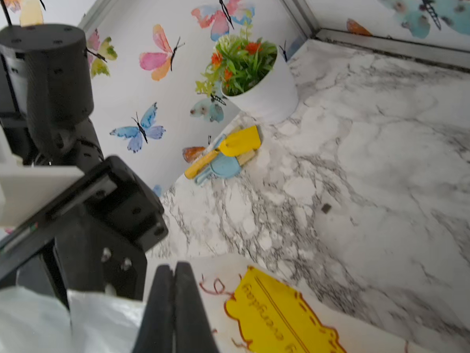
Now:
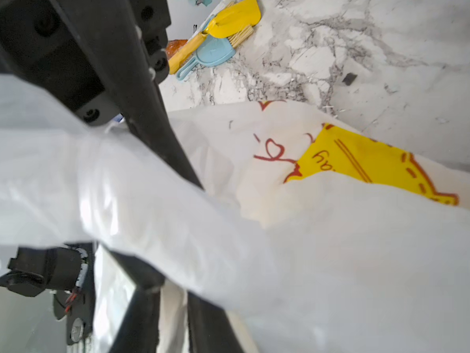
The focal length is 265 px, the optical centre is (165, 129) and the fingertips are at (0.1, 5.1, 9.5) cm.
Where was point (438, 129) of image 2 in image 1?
[385, 258]
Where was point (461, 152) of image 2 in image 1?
[400, 279]
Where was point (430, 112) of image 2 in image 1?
[380, 244]
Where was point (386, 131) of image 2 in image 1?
[352, 255]
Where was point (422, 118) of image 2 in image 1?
[375, 248]
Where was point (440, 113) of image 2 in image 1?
[387, 246]
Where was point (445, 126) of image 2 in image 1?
[390, 256]
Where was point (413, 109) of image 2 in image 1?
[369, 240]
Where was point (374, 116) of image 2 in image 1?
[344, 241]
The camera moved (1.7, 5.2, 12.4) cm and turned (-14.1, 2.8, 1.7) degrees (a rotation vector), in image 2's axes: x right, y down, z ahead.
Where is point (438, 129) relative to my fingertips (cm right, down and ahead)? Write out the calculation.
In image 1: (385, 258)
Lens distortion: small
Without the rotation = (385, 258) rotated by (14.1, -2.8, -1.7) degrees = (351, 176)
Shift in x = 351 - 438 = -87 px
Pixels from centre = 351 - 165 = 186 px
Depth = (focal length · move right - pixels from centre · move ahead) / shift = (265 · 1.7 - 186 · 12.4) / (-87) = (450.5 - 2306.4) / (-87) = -1855.9 / (-87) = 21.3 cm
Right of the camera = (x - centre x) · depth / focal length = (438 - 165) · 21.3 / 265 = 21.9 cm
Down from the camera = (y - centre y) · depth / focal length = (129 - 129) · 21.3 / 265 = 0.0 cm
Offset = (right, down, depth) - fingertips = (21.9, 0.0, 21.3) - (0.1, 5.1, 9.5) = (21.8, -5.1, 11.8) cm
Between the fingers? no
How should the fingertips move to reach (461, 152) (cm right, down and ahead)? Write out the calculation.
In image 1: (400, 279)
Lens distortion: small
Without the rotation = (400, 279) rotated by (14.1, -2.8, -1.7) degrees = (361, 192)
Shift in x = 361 - 461 = -100 px
Pixels from centre = 361 - 165 = 196 px
Depth = (focal length · move right - pixels from centre · move ahead) / shift = (265 · 1.7 - 196 · 12.4) / (-100) = (450.5 - 2430.4) / (-100) = -1979.9 / (-100) = 19.8 cm
Right of the camera = (x - centre x) · depth / focal length = (461 - 165) · 19.8 / 265 = 22.1 cm
Down from the camera = (y - centre y) · depth / focal length = (152 - 129) · 19.8 / 265 = 1.7 cm
Offset = (right, down, depth) - fingertips = (22.1, 1.7, 19.8) - (0.1, 5.1, 9.5) = (22.0, -3.4, 10.3) cm
Between the fingers? no
